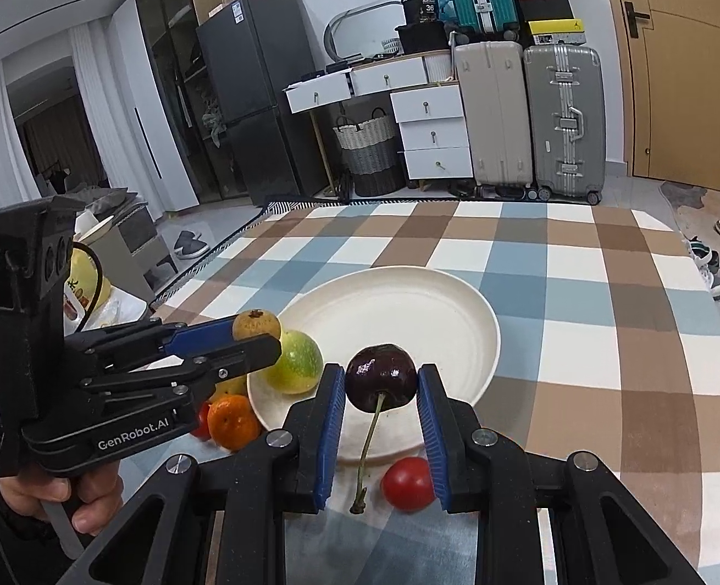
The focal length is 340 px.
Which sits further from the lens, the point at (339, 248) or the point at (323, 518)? The point at (339, 248).
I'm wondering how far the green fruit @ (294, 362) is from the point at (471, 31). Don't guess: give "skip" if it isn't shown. Approximately 159.3 centimeters.
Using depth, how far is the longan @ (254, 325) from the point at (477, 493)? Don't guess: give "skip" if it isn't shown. Approximately 15.3 centimeters.
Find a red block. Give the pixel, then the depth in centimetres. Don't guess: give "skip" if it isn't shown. skip
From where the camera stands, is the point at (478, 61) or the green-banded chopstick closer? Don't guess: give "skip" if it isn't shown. skip
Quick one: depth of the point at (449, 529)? Approximately 14.7 centimeters.
